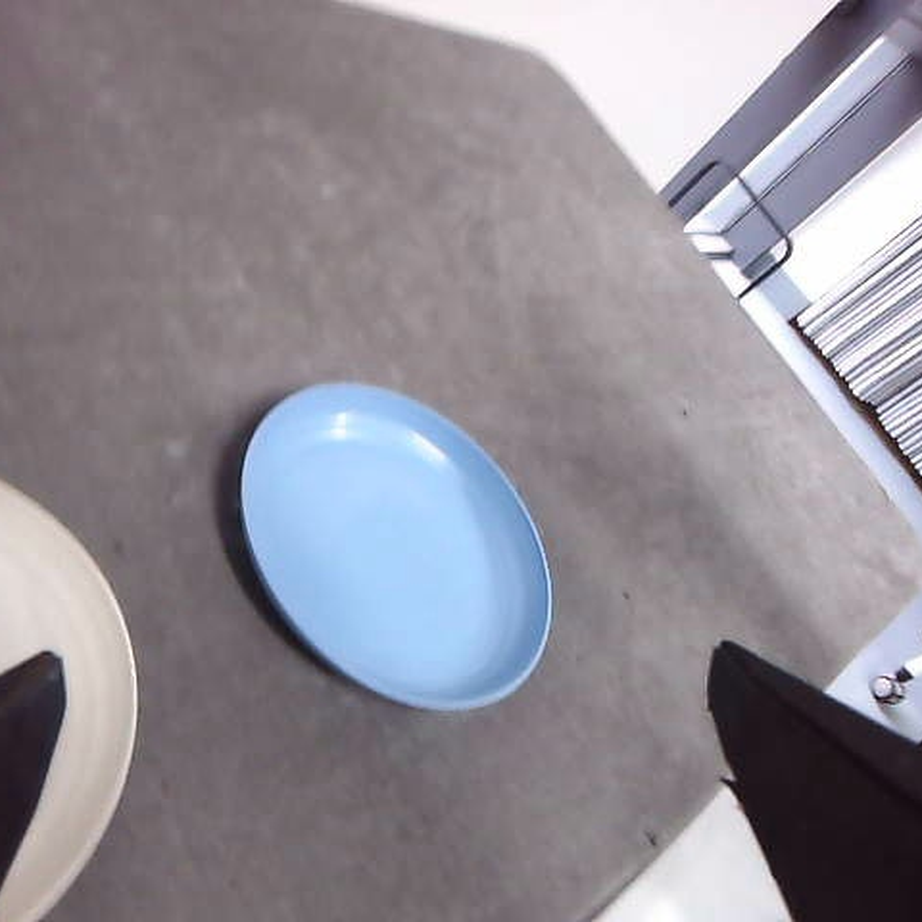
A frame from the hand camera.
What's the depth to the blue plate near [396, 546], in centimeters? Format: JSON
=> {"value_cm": 49.6}
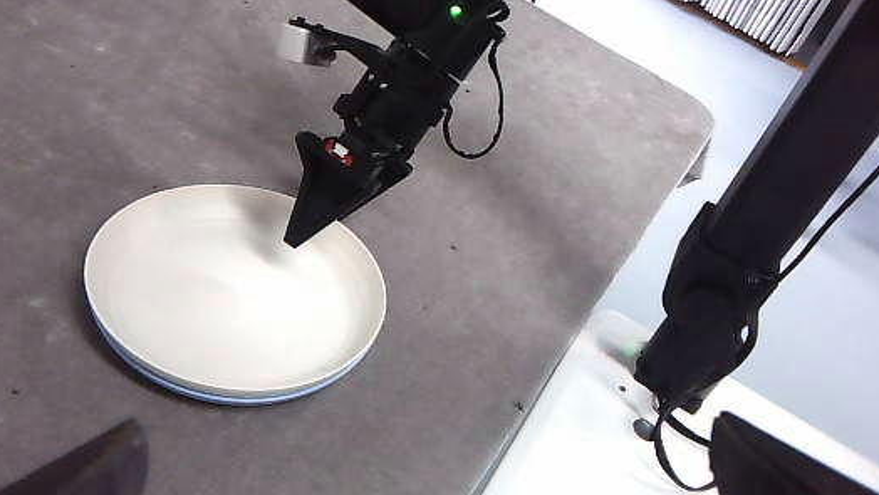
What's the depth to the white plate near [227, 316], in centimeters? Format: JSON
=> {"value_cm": 53.0}
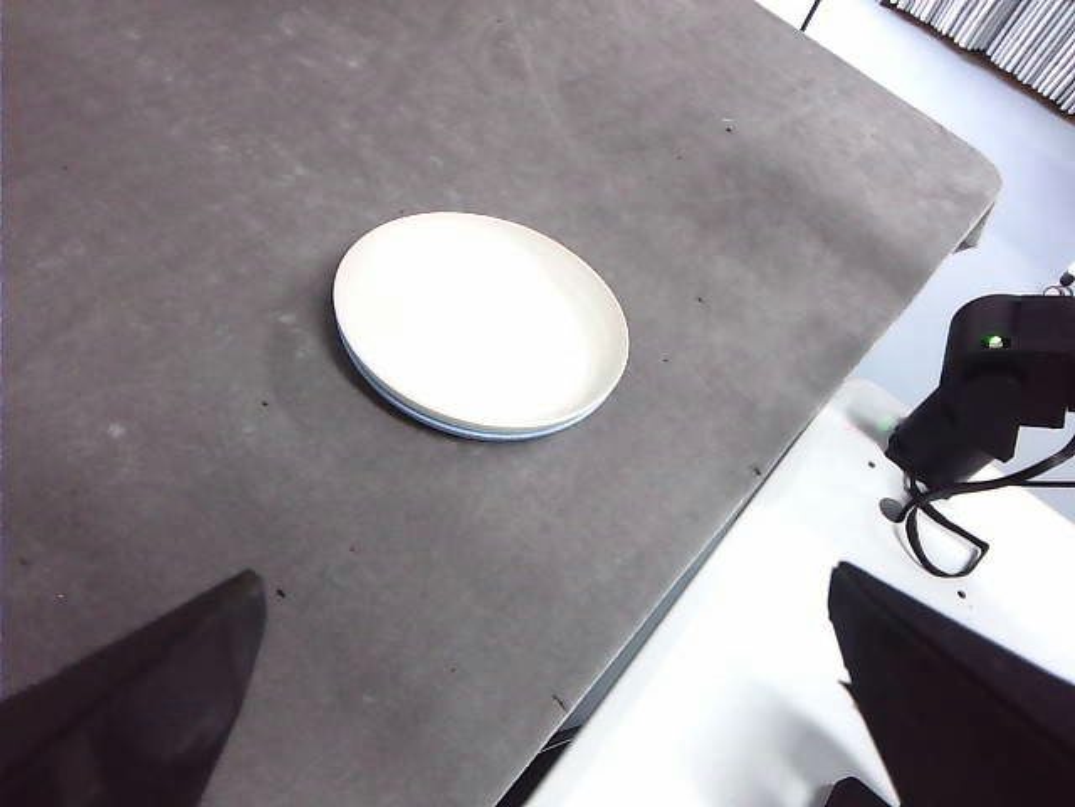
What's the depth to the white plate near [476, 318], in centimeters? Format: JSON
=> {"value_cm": 54.1}
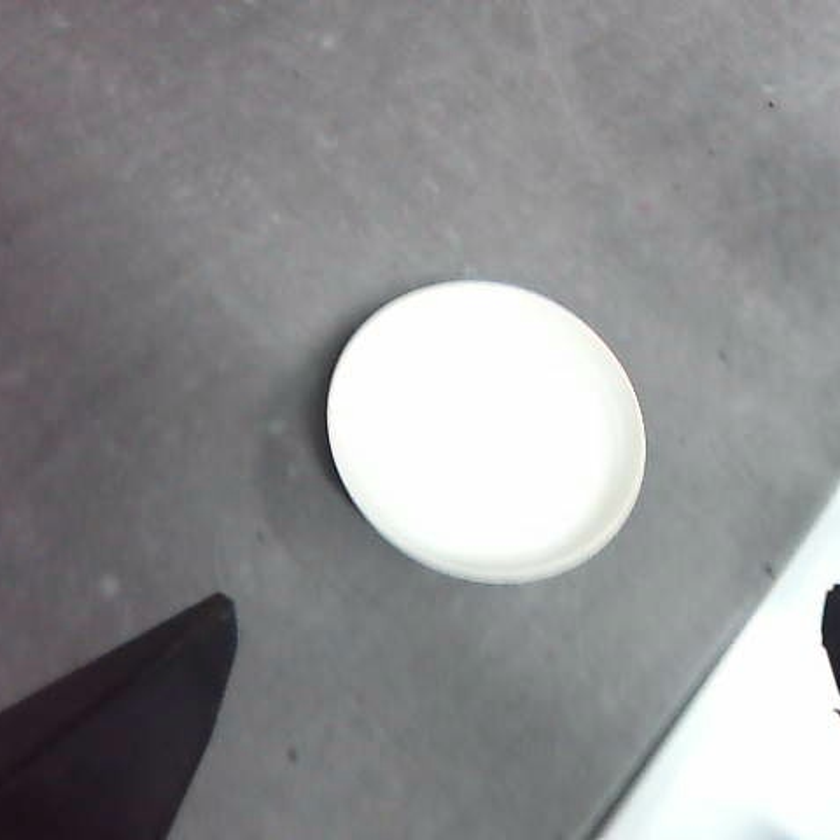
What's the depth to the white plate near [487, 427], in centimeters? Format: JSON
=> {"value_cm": 51.9}
